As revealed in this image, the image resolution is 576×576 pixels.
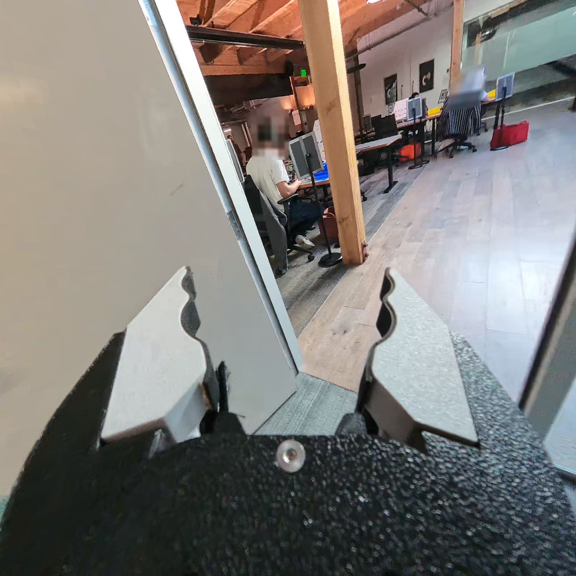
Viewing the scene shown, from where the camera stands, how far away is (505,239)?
1.939 meters

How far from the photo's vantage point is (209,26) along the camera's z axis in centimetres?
480.6

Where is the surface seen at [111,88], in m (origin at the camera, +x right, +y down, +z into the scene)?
(-0.426, -0.481, 0.583)

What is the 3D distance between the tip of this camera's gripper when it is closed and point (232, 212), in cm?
85.3

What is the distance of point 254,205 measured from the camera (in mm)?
2306

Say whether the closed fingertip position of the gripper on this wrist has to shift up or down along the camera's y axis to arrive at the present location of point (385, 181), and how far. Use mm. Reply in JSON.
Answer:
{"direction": "up", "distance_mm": 1972}

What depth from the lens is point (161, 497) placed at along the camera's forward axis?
4.4cm

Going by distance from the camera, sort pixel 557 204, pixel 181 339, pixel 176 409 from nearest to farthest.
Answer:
pixel 176 409
pixel 181 339
pixel 557 204

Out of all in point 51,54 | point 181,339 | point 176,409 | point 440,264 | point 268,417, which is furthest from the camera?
point 440,264

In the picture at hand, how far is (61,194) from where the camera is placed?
572 millimetres

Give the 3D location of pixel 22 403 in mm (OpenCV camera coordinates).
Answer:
(-680, 297, 620)

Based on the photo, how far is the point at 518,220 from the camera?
212.4 centimetres

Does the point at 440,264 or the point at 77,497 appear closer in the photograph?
the point at 77,497

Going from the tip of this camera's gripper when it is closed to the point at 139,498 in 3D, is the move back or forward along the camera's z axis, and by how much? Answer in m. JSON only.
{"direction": "back", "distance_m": 0.108}

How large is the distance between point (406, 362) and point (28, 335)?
860mm

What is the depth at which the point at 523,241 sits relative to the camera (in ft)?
6.122

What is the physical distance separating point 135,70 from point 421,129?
5955 millimetres

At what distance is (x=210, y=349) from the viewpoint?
92.8 centimetres

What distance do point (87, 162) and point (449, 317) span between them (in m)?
1.766

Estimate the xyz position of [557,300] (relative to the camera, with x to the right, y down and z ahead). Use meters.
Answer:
(0.575, 0.026, 0.515)

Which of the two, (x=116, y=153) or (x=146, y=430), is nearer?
(x=146, y=430)

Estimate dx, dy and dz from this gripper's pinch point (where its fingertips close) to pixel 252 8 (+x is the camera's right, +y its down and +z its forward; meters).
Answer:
(-0.697, -5.469, 4.586)

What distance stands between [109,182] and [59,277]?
0.888 ft

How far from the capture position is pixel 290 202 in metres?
2.444

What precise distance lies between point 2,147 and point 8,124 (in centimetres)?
4.9

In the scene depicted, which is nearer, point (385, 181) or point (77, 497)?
point (77, 497)

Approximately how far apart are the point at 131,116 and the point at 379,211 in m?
3.166
